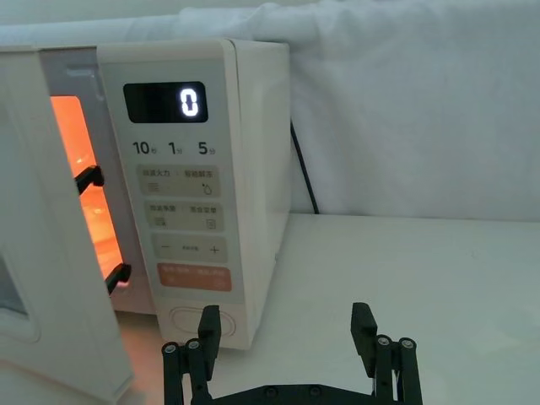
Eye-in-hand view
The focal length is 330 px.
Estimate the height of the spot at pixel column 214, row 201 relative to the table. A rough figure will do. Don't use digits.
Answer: six inches
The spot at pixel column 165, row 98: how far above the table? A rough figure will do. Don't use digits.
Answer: nine inches
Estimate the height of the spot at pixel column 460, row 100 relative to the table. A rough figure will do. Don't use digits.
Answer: seven inches
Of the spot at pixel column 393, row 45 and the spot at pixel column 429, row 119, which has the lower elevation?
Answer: the spot at pixel column 429, row 119
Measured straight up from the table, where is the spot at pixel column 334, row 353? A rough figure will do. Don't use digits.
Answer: zero inches
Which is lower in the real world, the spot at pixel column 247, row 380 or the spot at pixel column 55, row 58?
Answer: the spot at pixel column 247, row 380
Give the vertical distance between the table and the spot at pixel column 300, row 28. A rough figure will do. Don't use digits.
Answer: ten inches
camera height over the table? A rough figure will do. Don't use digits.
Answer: ten inches
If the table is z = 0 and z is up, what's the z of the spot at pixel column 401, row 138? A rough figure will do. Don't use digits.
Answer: five inches
